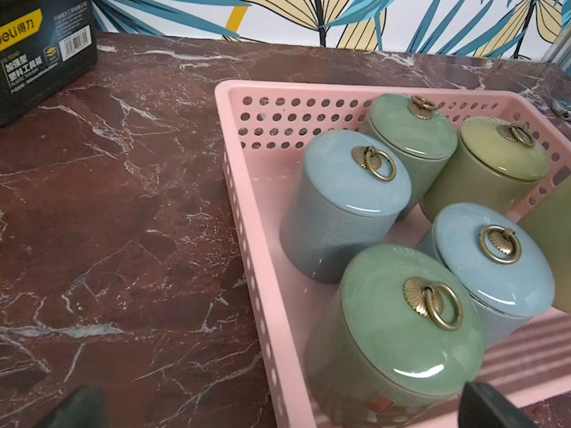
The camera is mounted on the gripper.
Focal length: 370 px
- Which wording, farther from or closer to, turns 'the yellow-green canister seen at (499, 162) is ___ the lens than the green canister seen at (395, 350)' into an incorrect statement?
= closer to
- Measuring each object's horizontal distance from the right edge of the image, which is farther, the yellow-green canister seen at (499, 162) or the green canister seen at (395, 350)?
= the green canister
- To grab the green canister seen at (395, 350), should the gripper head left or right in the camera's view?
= right
